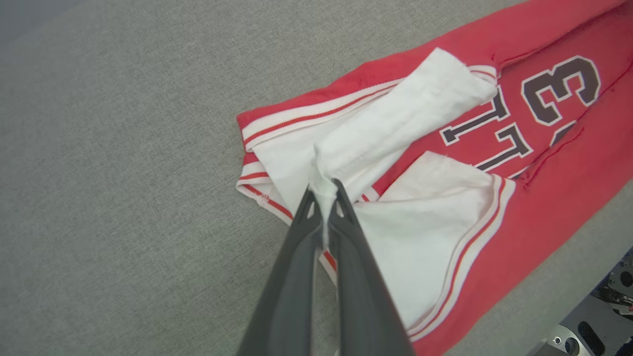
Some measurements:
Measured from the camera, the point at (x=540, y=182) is 17 cm away.
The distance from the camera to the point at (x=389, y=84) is 18 cm.
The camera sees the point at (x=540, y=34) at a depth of 19 cm.
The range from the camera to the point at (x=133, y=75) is 19 cm.
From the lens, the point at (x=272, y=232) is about 17 cm away.
